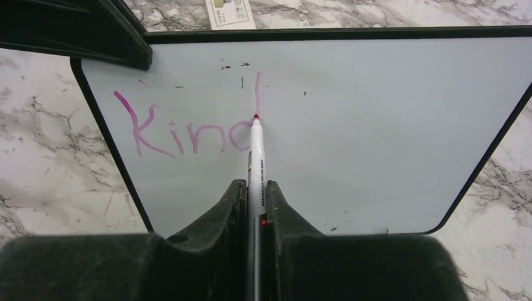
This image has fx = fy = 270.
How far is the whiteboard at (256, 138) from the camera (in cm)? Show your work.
Actual span: about 29.0 cm
Opposite edges: (113, 141), (497, 134)
Apparent span = sqrt((497 - 113)^2 + (141 - 134)^2) = 384 px
Depth = focal length * actual span / apparent span = 270 * 29.0 / 384 = 20.4 cm
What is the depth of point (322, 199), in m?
0.25
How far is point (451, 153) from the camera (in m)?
0.22
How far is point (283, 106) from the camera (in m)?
0.18
